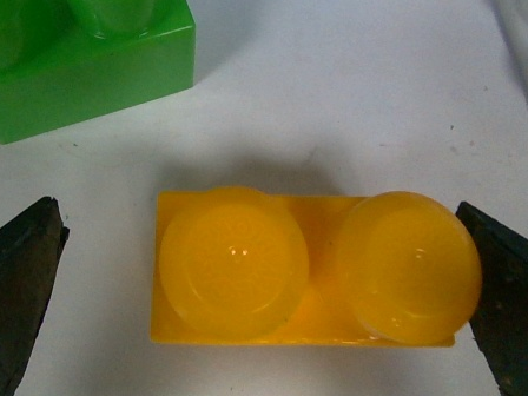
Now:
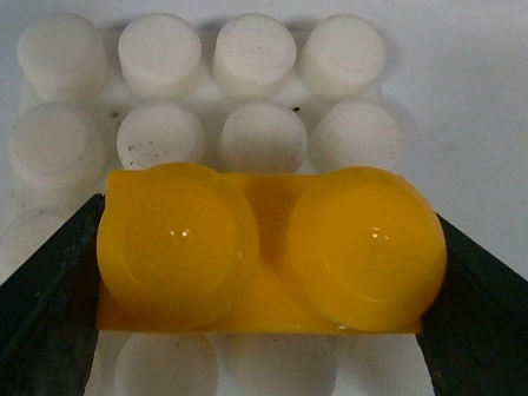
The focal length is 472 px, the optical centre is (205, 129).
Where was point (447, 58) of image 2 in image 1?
out of view
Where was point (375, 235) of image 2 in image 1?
moved
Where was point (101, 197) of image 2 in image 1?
on the gripper
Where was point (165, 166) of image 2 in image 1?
moved
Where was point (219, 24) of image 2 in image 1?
out of view
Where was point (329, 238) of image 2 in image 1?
moved
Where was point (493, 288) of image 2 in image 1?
on the gripper
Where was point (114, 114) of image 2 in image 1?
out of view
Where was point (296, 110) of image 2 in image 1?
out of view
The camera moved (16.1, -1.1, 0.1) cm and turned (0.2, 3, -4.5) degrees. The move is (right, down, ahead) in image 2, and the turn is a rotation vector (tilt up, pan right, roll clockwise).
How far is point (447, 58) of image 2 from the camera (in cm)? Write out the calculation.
Match in image 1: out of view, so can't triangulate
Depth ≈ 19.2 cm
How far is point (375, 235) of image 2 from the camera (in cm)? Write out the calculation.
Match in image 1: it moved, so can't triangulate
Depth ≈ 7.5 cm
